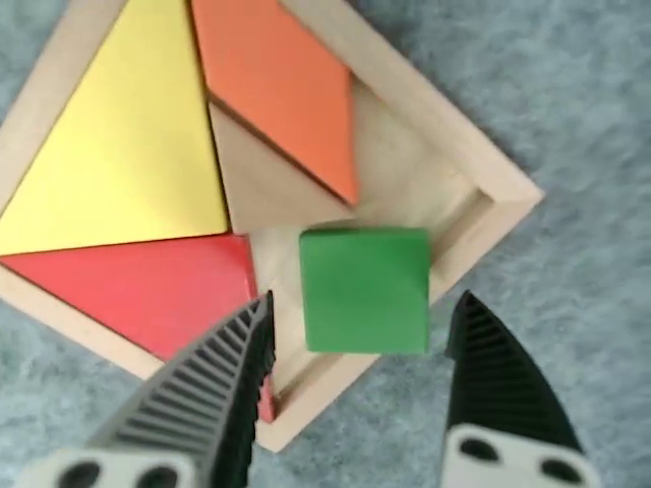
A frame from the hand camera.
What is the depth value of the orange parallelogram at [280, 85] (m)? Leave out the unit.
0.116

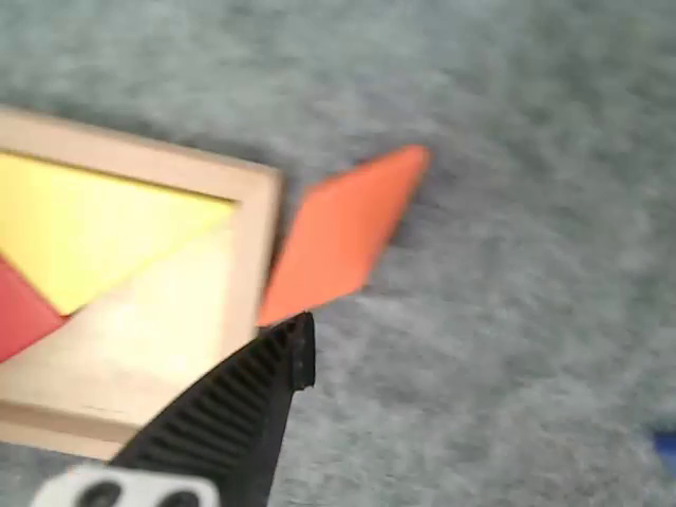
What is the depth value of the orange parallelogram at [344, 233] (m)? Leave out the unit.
0.139

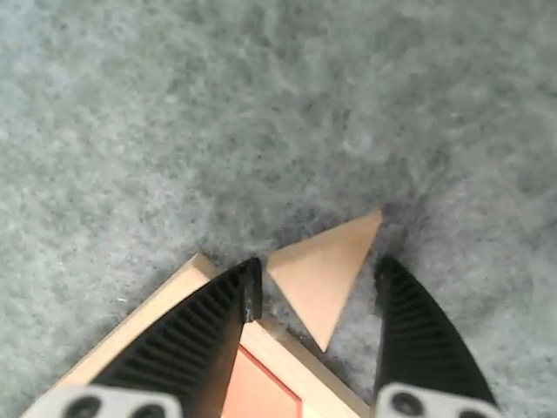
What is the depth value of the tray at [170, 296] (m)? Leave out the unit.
0.120

